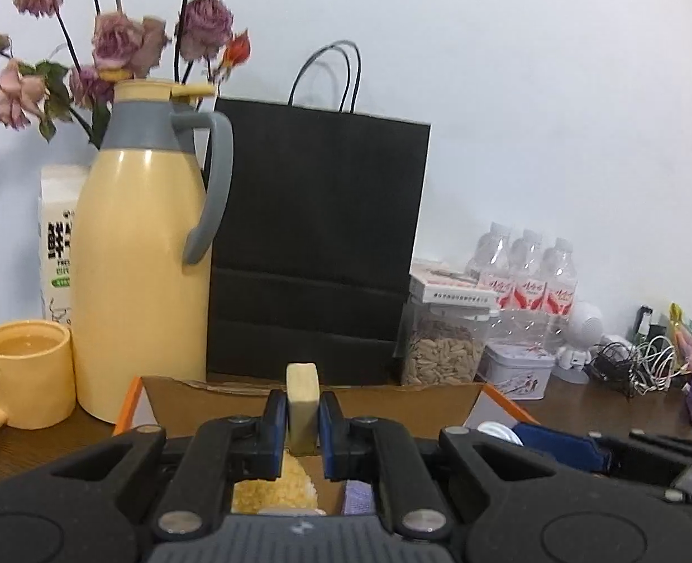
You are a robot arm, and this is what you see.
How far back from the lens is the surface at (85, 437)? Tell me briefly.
The surface at (85, 437) appears at a camera distance of 30.0 cm.
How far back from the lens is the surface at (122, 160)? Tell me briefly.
The surface at (122, 160) appears at a camera distance of 30.1 cm.
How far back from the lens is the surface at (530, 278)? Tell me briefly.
The surface at (530, 278) appears at a camera distance of 59.8 cm.
